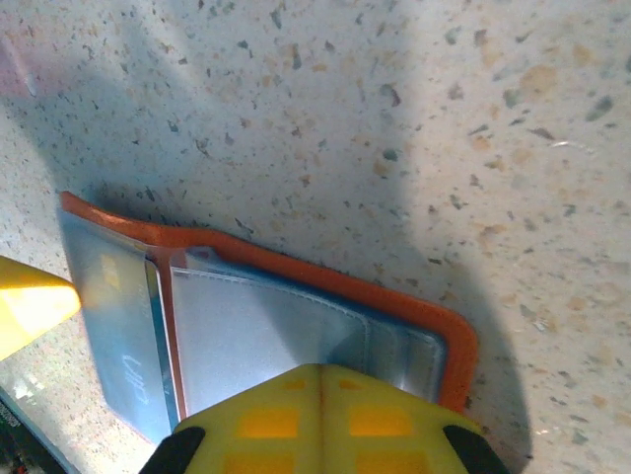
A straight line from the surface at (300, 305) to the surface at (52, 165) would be 12.9cm long.
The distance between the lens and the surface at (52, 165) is 15.4cm.
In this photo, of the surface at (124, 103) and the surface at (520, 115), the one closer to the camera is the surface at (520, 115).
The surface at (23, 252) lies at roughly 20.7cm from the camera.
